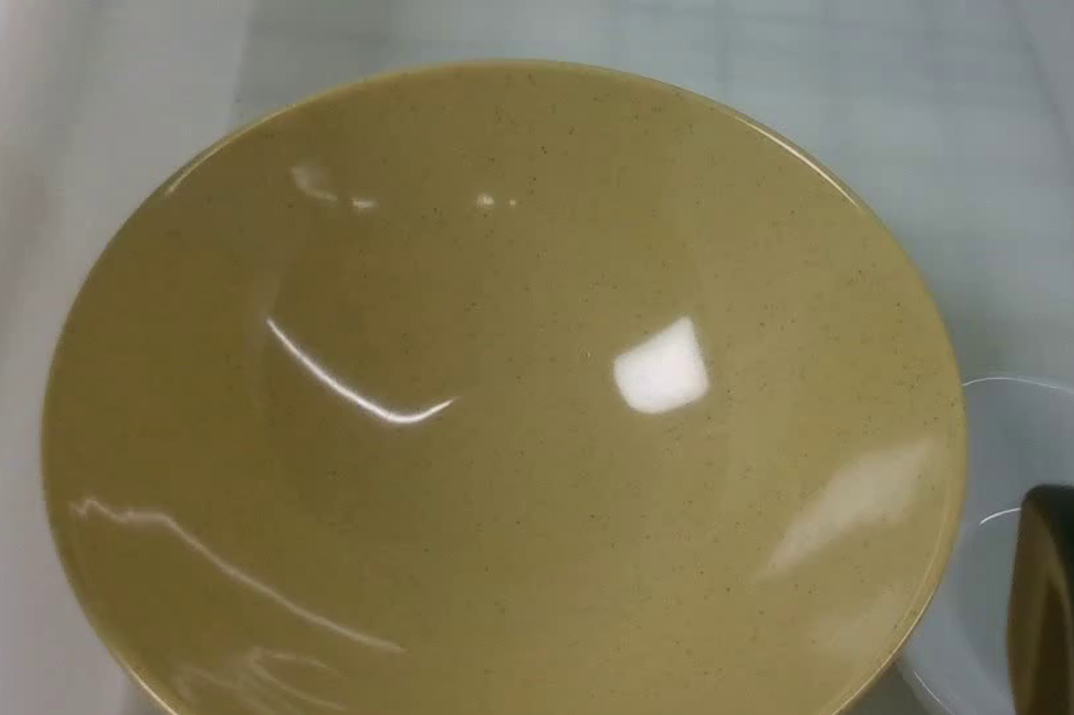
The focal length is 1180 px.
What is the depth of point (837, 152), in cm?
48.3
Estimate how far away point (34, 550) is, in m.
0.28
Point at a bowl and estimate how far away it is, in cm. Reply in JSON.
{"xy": [506, 395], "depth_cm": 36.7}
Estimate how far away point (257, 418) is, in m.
0.33
